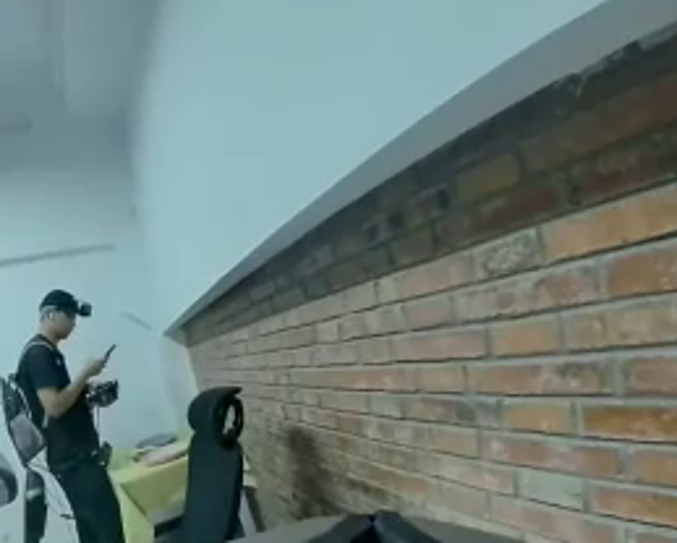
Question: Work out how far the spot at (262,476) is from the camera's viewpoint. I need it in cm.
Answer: about 169.2 centimetres

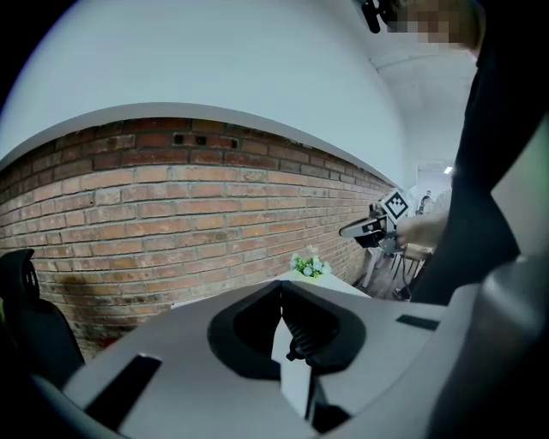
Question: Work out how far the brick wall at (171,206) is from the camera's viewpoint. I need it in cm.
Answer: about 37.2 centimetres

